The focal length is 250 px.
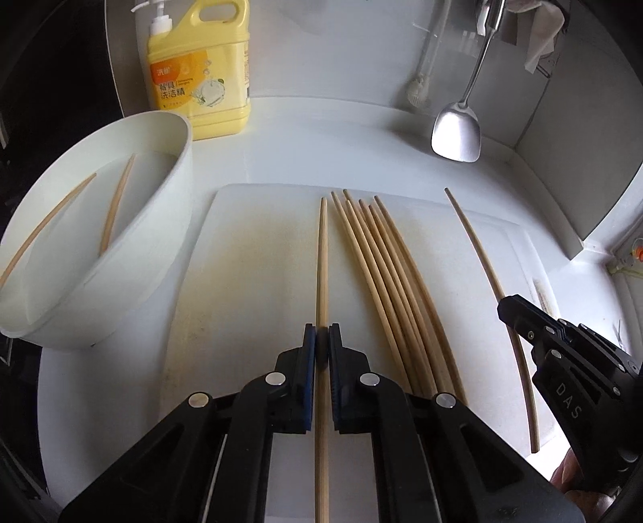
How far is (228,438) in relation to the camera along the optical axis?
0.165 feet

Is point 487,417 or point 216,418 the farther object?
point 487,417

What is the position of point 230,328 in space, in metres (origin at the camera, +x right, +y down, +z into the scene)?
(-0.061, 0.040, 0.154)

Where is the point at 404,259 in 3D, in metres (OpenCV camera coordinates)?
(0.068, -0.008, 0.197)

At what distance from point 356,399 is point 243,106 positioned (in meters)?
0.354

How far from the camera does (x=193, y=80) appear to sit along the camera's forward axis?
21.1 cm

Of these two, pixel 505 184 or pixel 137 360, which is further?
pixel 505 184

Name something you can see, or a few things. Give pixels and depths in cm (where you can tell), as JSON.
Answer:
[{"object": "yellow detergent bottle", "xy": [199, 68]}, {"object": "white bowl", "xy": [132, 281], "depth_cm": 12.9}, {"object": "single chopstick", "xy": [321, 257]}, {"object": "white cutting board", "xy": [249, 265], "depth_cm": 18.1}]

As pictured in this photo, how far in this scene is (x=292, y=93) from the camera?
321 millimetres

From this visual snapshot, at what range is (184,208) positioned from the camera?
0.173m

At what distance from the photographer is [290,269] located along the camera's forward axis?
0.599 feet

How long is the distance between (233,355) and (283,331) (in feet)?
0.122

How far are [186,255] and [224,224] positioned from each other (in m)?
0.043

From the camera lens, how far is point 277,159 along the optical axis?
0.274m

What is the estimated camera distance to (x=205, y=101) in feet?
0.797

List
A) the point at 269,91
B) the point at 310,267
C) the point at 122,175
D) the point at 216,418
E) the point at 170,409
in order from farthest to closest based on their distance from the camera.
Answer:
the point at 269,91 > the point at 122,175 > the point at 310,267 > the point at 170,409 > the point at 216,418

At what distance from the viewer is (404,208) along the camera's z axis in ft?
0.768

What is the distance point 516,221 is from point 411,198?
19.8 centimetres
